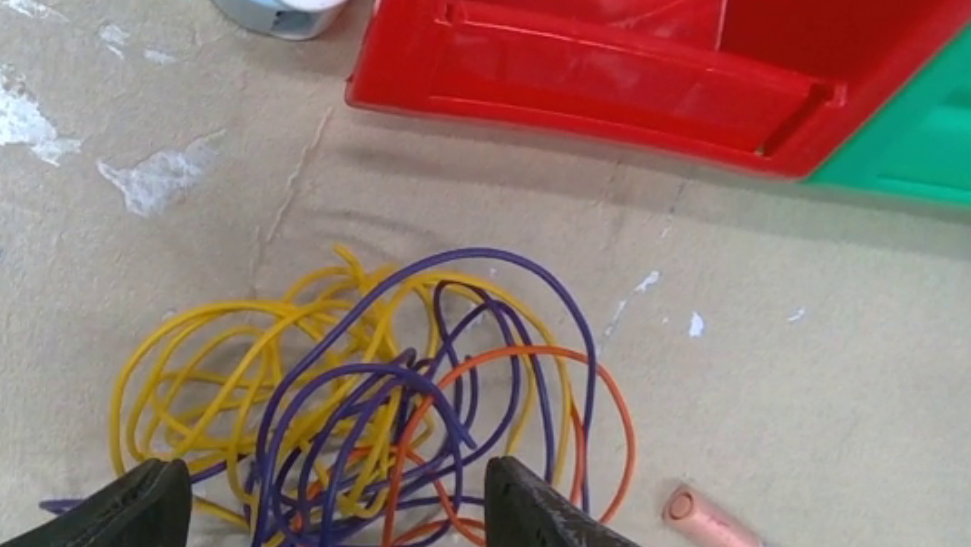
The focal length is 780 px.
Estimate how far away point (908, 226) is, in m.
0.248
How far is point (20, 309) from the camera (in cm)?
18.0
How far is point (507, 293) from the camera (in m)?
0.194
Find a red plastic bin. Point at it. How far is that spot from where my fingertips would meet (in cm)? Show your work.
Where the fingertips would meet: pixel (333, 475), depth ≈ 14.8 cm
Red plastic bin: pixel (676, 19), depth ≈ 21.2 cm
Forward = object depth − fingertip depth = 21.2 − 14.8 = 6.4 cm
Right of the fingertips ≈ 9.0 cm
Down from the fingertips ≈ -11.4 cm
Total distance = √(forward² + right² + down²) = √(6.4² + 9.0² + (-11.4)²) = 15.9 cm
